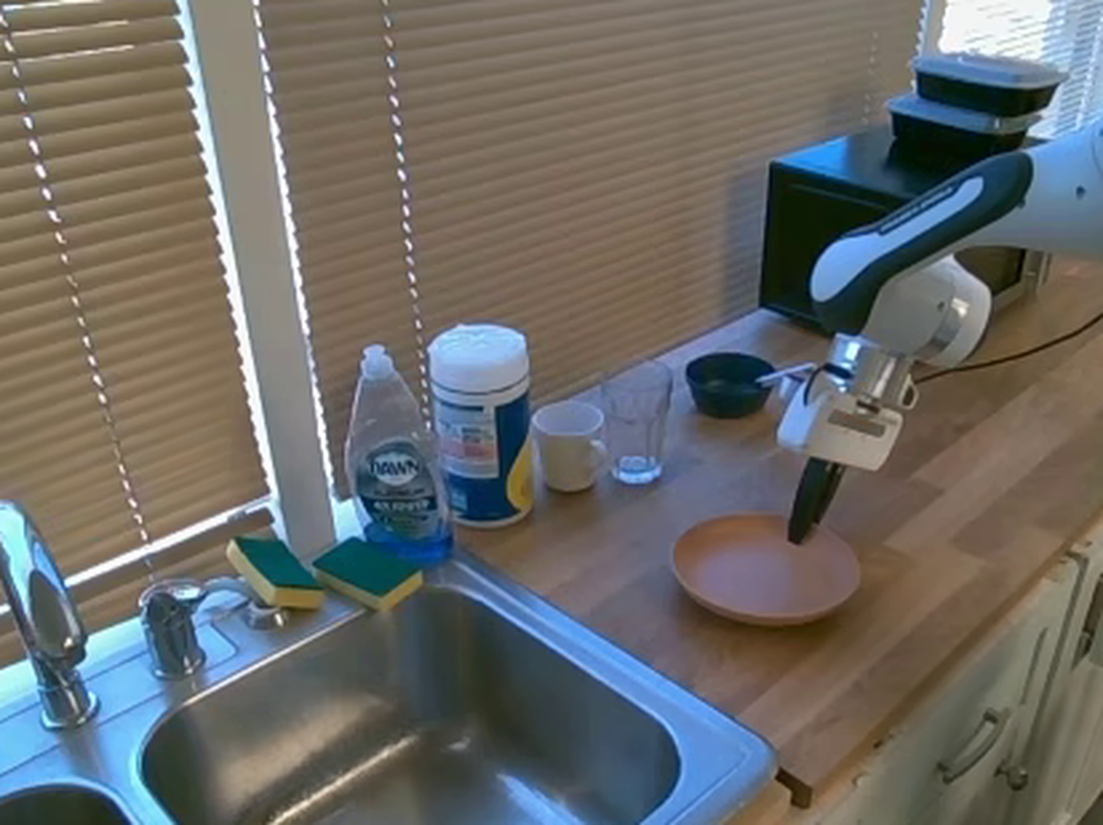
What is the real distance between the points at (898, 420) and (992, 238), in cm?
34.4
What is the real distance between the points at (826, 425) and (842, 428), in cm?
3.5
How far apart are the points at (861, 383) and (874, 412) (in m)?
0.044
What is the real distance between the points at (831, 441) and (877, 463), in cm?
12.0
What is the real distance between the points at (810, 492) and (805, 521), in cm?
3.3
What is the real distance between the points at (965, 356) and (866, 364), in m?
0.105
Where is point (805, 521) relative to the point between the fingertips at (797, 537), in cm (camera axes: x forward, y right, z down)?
-1.6, 0.5, -1.9
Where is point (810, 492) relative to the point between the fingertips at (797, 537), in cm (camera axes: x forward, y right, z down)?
-2.3, 0.9, -5.1
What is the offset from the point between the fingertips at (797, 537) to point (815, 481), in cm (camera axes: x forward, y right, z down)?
-2.9, 1.4, -6.2
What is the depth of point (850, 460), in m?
1.163
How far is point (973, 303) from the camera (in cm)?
101.3
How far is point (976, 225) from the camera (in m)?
0.878
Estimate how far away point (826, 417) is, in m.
1.098
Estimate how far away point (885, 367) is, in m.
1.106
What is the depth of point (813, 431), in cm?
108.3
